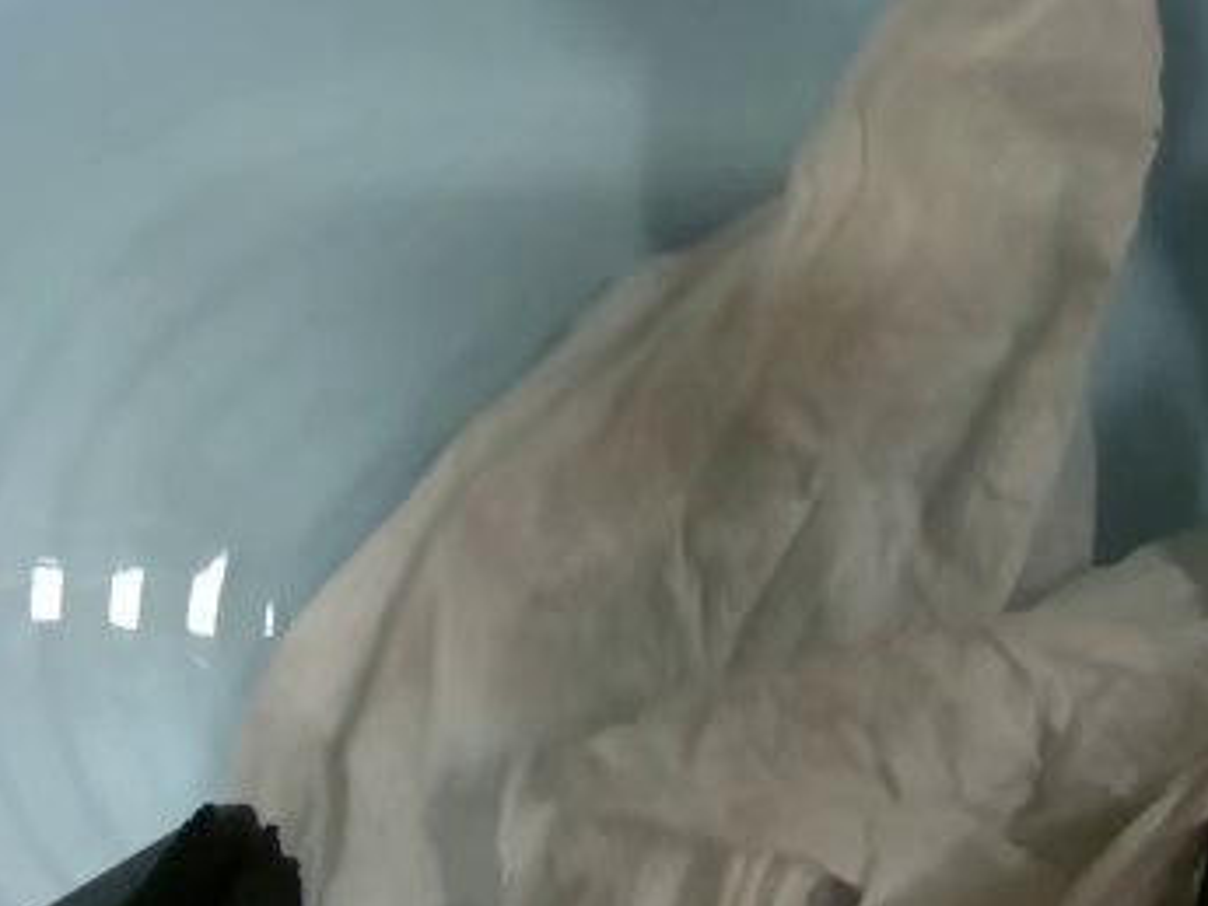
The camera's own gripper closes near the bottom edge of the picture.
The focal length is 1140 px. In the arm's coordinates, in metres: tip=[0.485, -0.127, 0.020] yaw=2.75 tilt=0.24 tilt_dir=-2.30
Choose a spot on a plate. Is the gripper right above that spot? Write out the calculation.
Plate: pixel (166, 138)
Going straight down, the gripper lands at: (735, 863)
Gap right in the picture ≈ -0.048 m
Gap up in the picture ≈ 0.059 m
Picture right, in the arm's axes = (cos(yaw), sin(yaw)) = (cos(2.75), sin(2.75)) = (-0.924, 0.382)
Picture up, in the arm's axes = (-sin(yaw), cos(yaw)) = (-0.382, -0.924)
Move = gap right × picture right + gap up × picture up = -0.048 × (-0.924, 0.382) + 0.059 × (-0.382, -0.924) = (0.022, -0.073) m
Goal = tip + move = (0.485, -0.127) + (0.022, -0.073) = (0.507, -0.200) m
Length of the move = √(0.022² + (-0.073)²) = 0.076 m
Lined up (within 0.02 m)? 0.076 ≥ 0.02, so no
